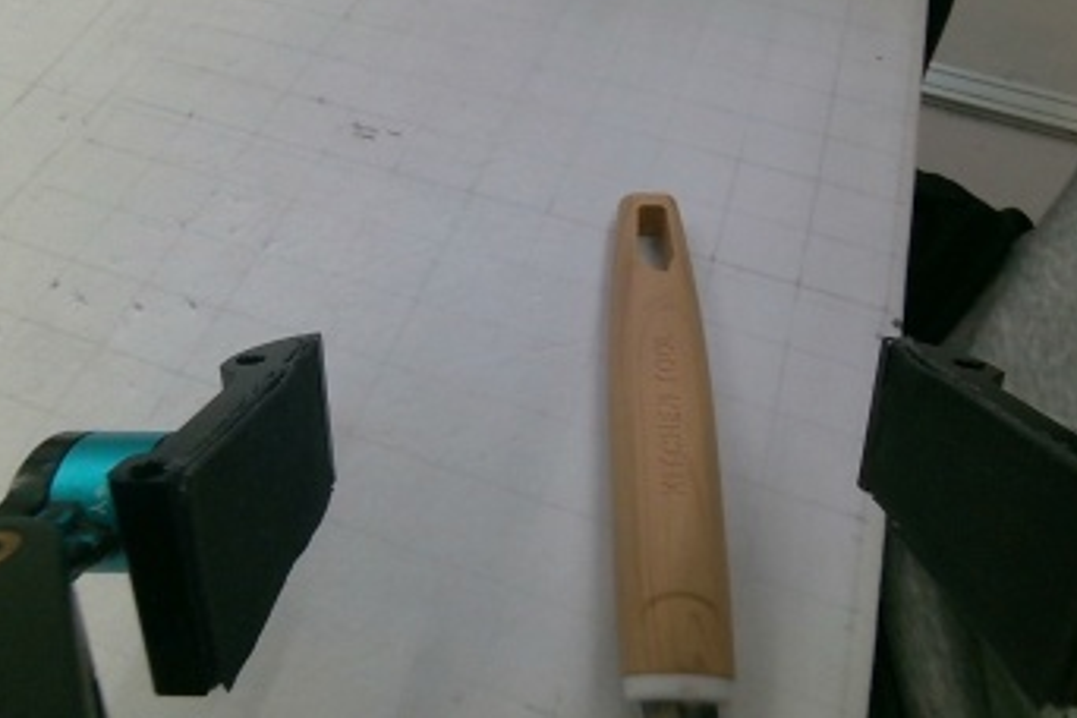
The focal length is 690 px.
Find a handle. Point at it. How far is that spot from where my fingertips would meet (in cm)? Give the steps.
Where the fingertips would meet: at (587, 385), depth: about 11.4 cm
Handle: at (672, 467), depth: about 14.1 cm
Forward = object depth - fingertip depth = 14.1 - 11.4 = 2.7 cm
Right of the fingertips: about 2.0 cm
Down from the fingertips: about 1.9 cm
Distance = sqrt(forward^2 + right^2 + down^2) = sqrt(2.7^2 + 2.0^2 + 1.9^2) = 3.9 cm
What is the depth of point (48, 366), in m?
0.173
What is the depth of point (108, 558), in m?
0.068
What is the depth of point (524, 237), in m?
0.193
